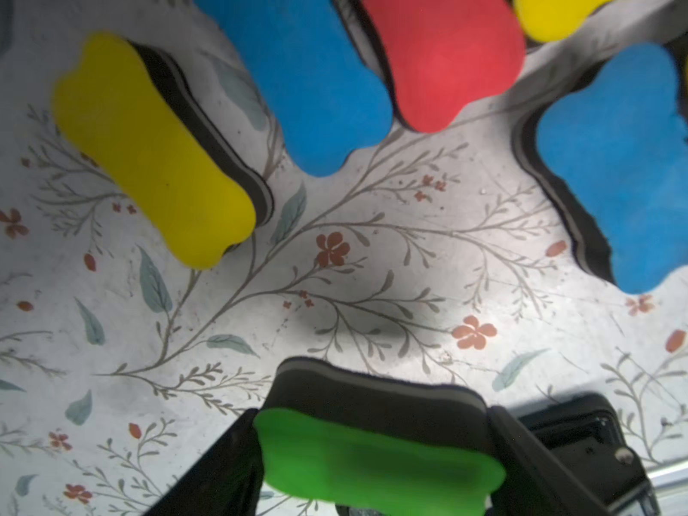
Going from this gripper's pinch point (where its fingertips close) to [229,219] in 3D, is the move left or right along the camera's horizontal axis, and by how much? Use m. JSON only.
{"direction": "left", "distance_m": 0.049}

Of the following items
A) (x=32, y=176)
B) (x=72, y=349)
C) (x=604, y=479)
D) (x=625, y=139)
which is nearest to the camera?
(x=625, y=139)

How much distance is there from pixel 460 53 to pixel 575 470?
15.8 cm

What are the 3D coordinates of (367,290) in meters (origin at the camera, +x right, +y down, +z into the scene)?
(0.011, 0.013, 0.129)

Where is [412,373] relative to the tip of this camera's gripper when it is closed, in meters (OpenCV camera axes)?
(0.025, 0.003, 0.045)

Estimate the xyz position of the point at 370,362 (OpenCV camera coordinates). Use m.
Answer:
(0.014, 0.048, 0.141)

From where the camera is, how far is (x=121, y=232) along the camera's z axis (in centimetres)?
13.8

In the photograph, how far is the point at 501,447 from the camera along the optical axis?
0.077 metres

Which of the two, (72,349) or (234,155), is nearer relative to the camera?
(234,155)

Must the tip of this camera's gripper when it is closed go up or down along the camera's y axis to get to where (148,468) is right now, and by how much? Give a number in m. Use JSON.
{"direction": "down", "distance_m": 0.073}

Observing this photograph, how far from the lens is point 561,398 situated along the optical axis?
0.131 m

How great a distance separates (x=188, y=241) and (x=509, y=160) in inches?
4.77

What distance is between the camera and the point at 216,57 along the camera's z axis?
0.108 meters

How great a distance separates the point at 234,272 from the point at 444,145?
103 mm

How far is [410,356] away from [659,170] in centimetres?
11.0

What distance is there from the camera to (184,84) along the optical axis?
0.361 feet

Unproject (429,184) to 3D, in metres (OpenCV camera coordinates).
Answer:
(0.033, -0.027, 0.109)

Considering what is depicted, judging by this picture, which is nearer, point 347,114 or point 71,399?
point 347,114

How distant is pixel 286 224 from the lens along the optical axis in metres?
0.124

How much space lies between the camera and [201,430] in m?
0.174

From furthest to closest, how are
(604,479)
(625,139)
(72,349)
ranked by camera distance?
(72,349)
(604,479)
(625,139)

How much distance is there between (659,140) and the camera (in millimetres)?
76

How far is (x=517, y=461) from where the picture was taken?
2.73 inches

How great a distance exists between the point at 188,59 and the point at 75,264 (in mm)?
105

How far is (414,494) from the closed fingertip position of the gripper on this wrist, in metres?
0.025

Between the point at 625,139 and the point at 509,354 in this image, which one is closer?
the point at 625,139

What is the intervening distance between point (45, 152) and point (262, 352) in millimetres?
119
